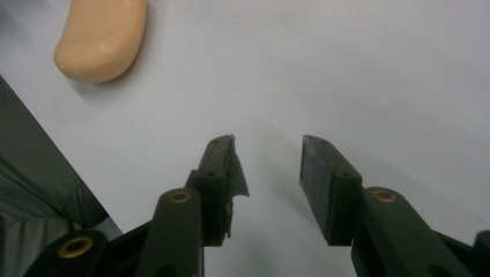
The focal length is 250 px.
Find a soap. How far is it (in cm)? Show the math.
Location: (101, 38)
Edge pixels: (58, 41), (141, 41)
Size in the image = 141 - 58 = 83 px
Actual size ≈ 5.2 cm
Depth = focal length × actual size / size in the image = 250 × 5.2 / 83 = 15.7 cm
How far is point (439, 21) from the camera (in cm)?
15.5
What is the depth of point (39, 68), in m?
0.195
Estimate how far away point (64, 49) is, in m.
0.157
